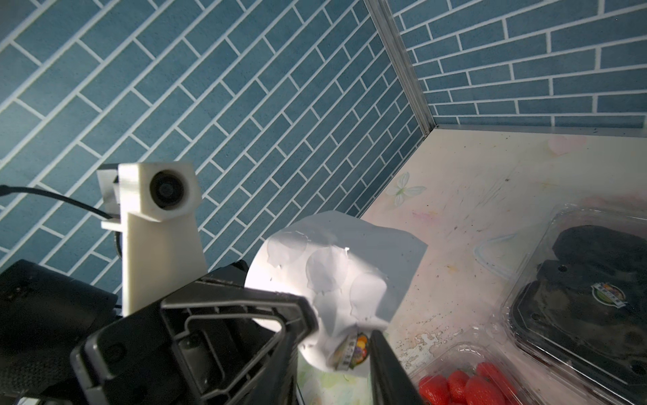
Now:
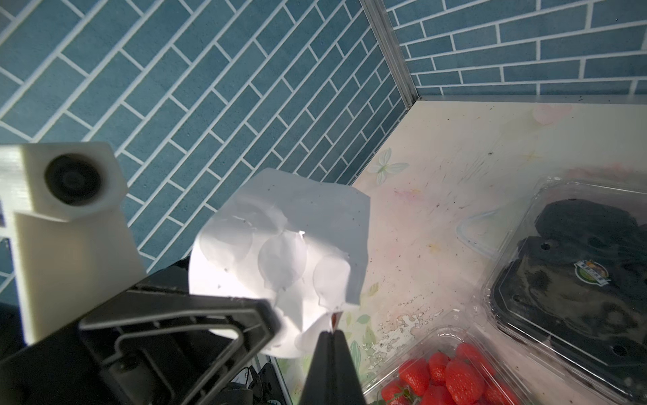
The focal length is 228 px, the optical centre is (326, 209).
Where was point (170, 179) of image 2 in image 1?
[207, 194]
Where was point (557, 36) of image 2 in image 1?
[568, 75]
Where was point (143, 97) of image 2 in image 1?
[193, 123]
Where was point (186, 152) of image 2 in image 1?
[223, 171]
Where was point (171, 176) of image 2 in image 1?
[209, 192]
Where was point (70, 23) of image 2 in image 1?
[144, 64]
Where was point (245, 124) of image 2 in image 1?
[276, 147]
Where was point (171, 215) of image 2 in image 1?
[205, 227]
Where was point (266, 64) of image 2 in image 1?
[297, 96]
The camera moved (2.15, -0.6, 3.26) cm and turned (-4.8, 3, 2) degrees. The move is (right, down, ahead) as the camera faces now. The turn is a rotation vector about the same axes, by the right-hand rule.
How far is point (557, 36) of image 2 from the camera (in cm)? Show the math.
Same point in image 1: (568, 75)
Lens distortion: small, but non-square pixels can throw off triangulation
Depth by eye: about 38.0 cm
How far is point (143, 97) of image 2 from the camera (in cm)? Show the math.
Same point in image 1: (193, 123)
Lens distortion: small, but non-square pixels can throw off triangulation
Depth by eye: about 40.0 cm
